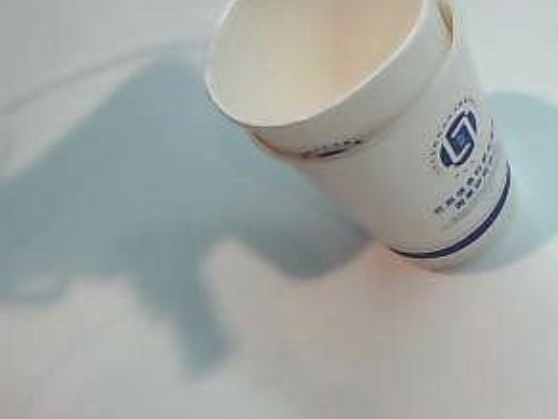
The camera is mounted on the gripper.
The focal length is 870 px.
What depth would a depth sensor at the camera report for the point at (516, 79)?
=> 0.337m, roughly.
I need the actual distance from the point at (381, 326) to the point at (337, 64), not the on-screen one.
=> approx 0.094m
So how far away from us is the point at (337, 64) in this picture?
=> 0.288m or so.
